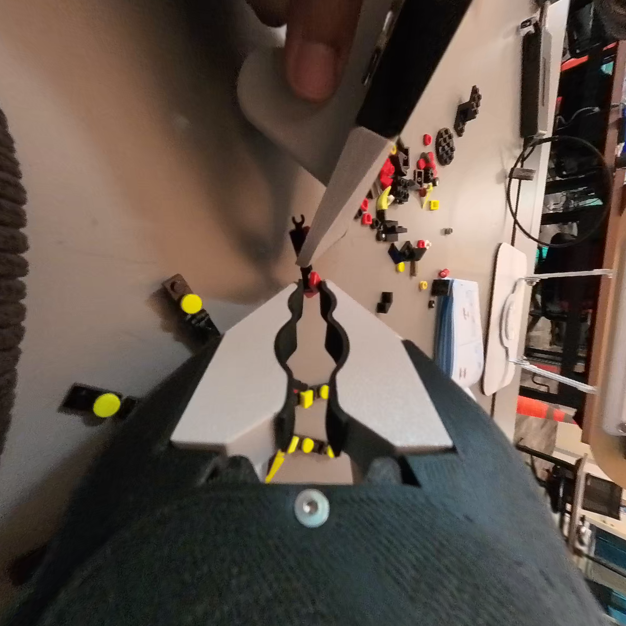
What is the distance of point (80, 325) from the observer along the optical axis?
10.4 centimetres

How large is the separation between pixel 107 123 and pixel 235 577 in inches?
5.41

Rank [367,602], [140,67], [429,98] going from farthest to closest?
[429,98] > [140,67] > [367,602]

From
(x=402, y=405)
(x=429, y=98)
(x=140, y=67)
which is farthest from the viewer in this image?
(x=429, y=98)

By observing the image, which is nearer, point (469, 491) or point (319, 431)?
point (469, 491)

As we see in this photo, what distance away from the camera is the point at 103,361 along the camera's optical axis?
110 mm

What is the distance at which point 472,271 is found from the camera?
0.351 meters

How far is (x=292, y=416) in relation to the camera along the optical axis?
76mm

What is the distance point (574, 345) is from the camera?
1.377m

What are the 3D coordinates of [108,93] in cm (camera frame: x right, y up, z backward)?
(-7.3, 7.8, -10.2)

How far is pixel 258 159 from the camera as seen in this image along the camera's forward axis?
144 mm

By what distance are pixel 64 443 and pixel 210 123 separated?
5.49 inches

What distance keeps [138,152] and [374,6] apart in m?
0.094

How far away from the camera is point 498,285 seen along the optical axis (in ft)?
1.347

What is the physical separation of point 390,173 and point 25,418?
0.775 feet

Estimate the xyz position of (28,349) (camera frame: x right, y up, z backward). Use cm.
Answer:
(-9.3, -1.2, -9.6)

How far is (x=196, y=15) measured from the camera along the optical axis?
118 millimetres

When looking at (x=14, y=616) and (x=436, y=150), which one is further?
(x=436, y=150)

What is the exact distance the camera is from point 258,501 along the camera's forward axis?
2.01 inches

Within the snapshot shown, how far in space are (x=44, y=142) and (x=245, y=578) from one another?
131mm

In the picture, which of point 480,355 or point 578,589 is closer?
point 578,589

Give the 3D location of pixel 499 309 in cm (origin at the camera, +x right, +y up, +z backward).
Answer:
(27.7, 0.6, -42.5)

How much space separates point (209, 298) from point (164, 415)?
73mm
